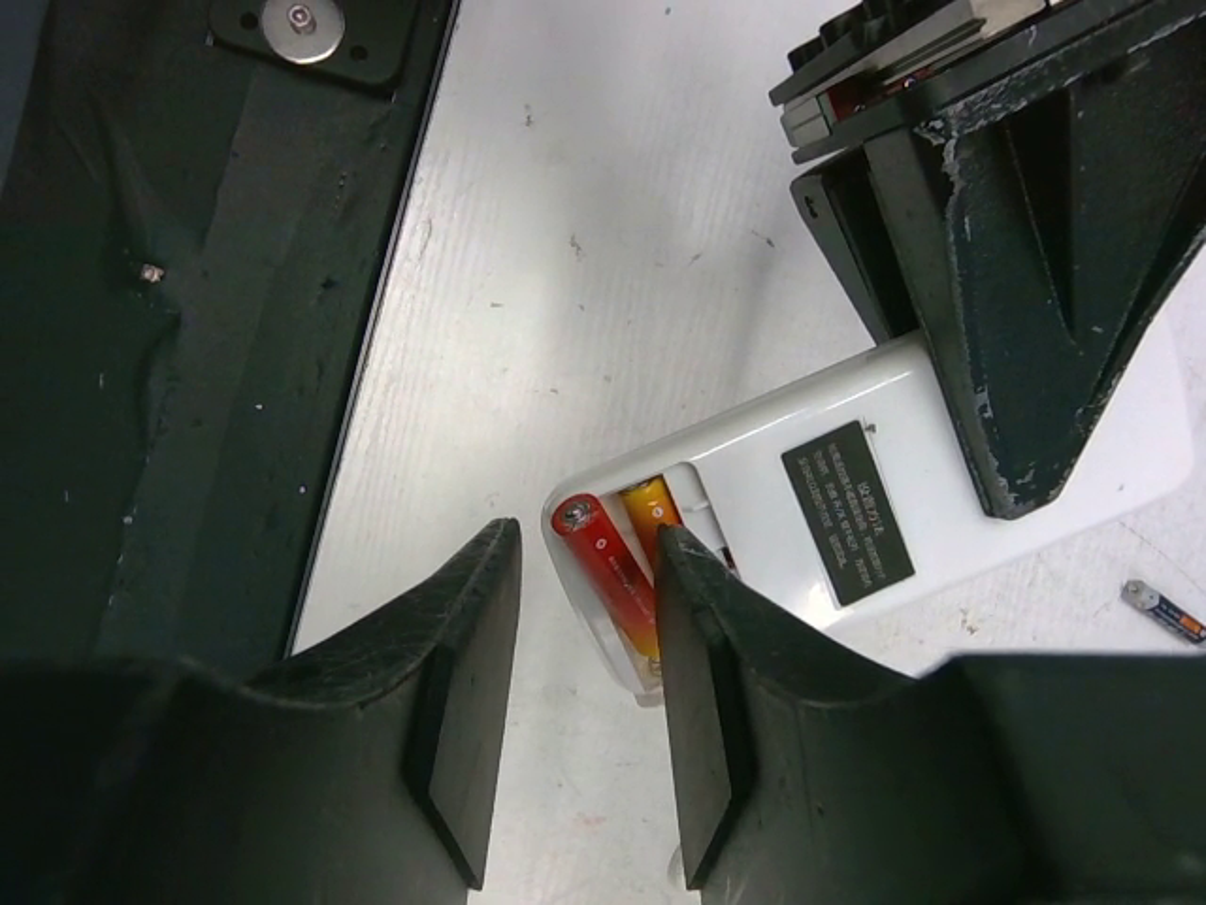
| the black label breadth | 1.7 cm |
| depth to the red battery at <596, 545> | 15.2 cm |
| the black label camera depth | 15.2 cm |
